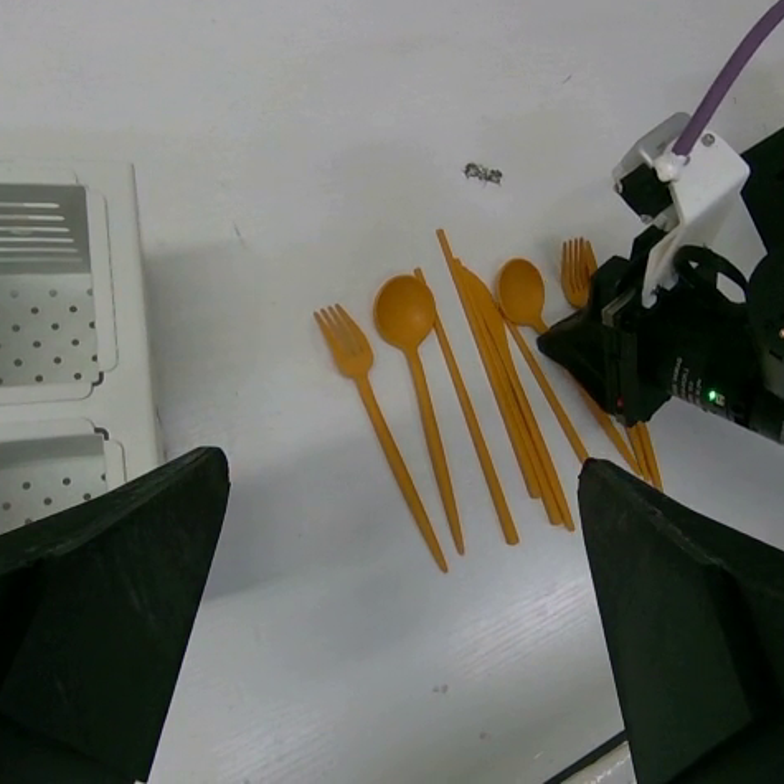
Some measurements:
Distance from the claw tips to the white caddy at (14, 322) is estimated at 265 mm.
